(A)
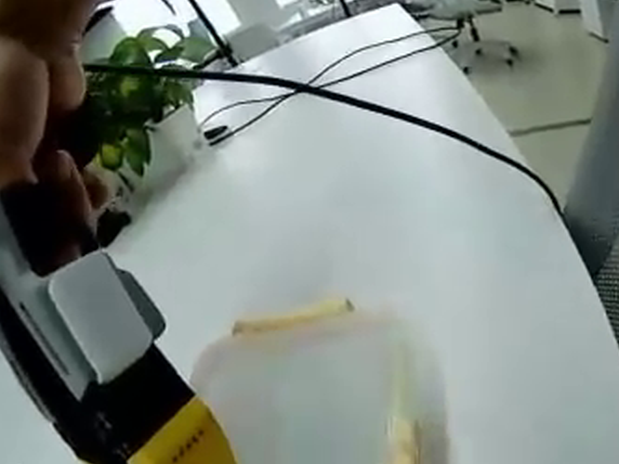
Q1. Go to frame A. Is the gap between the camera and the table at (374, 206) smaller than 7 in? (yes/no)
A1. no

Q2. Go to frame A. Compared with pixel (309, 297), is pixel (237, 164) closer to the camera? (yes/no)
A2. no

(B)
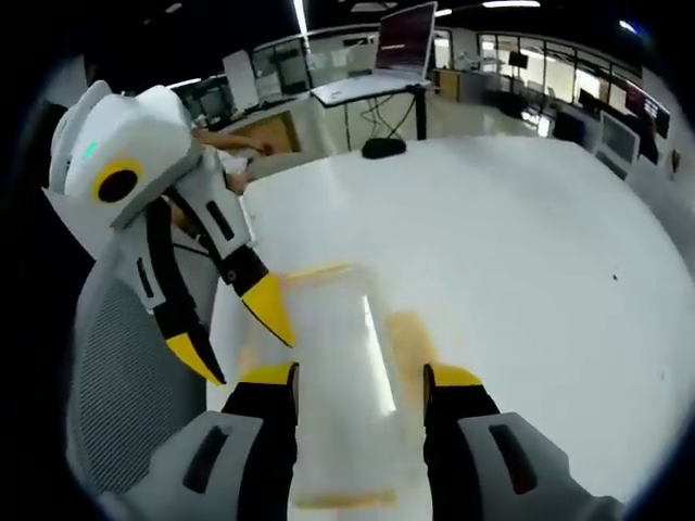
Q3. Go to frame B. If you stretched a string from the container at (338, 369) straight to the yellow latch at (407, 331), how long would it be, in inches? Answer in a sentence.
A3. The segment joining the container at (338, 369) and the yellow latch at (407, 331) has a length of 3.0 in.

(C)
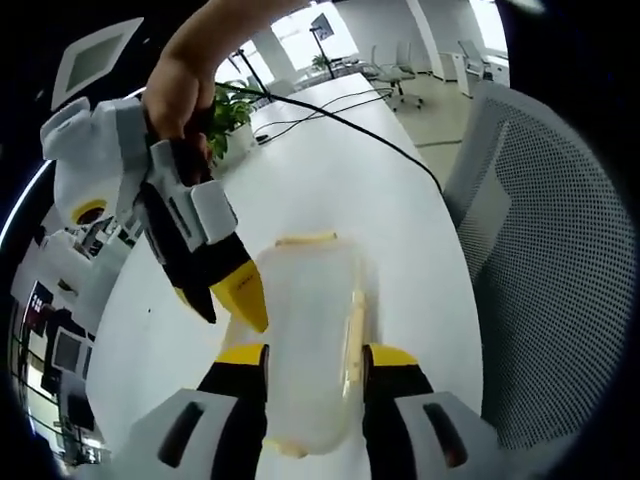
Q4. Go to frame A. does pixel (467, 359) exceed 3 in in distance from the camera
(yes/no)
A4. yes

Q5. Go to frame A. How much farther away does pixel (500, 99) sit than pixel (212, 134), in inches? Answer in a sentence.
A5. Behind pixel (212, 134), at a greater camera distance, sits pixel (500, 99), by 53.9 in.

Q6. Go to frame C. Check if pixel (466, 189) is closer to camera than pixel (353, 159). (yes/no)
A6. yes

